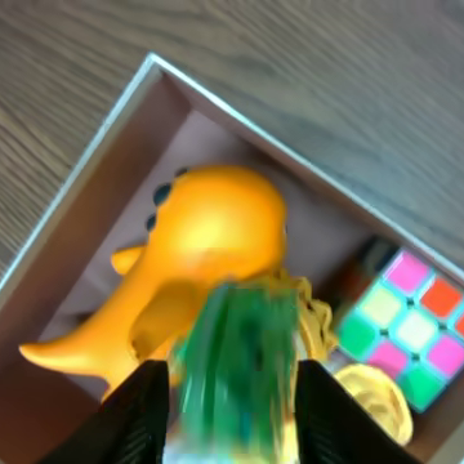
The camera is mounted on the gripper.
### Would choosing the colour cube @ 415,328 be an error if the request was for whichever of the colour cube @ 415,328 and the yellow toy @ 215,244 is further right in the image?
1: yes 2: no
2

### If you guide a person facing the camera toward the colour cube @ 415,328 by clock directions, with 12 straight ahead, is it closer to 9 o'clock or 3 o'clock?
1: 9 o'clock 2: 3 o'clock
1

